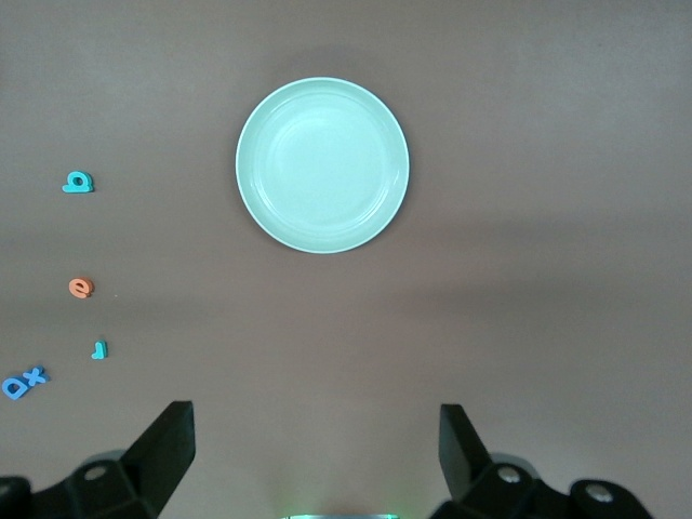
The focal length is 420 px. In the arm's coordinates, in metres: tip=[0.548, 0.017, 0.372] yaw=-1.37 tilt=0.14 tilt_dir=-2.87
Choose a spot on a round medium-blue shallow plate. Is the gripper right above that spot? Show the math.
Round medium-blue shallow plate: pixel (322, 154)
Going straight down, the gripper lands at: (333, 234)
Error right in the picture ≈ -0.012 m
Error up in the picture ≈ 0.095 m
Picture right, in the arm's axes = (cos(yaw), sin(yaw)) = (cos(-1.37), sin(-1.37)) = (0.199, -0.980)
Picture up, in the arm's axes = (-sin(yaw), cos(yaw)) = (0.980, 0.199)
Move = error right · picture right + error up · picture up = -0.012 · (0.199, -0.980) + 0.095 · (0.980, 0.199) = (0.091, 0.031) m
New position = tip + move = (0.548, 0.017) + (0.091, 0.031) = (0.639, 0.048) m
Distance to move = √(0.091² + 0.031²) = 0.096 m
Lined up (within 0.02 m)? 0.096 ≥ 0.02, so no
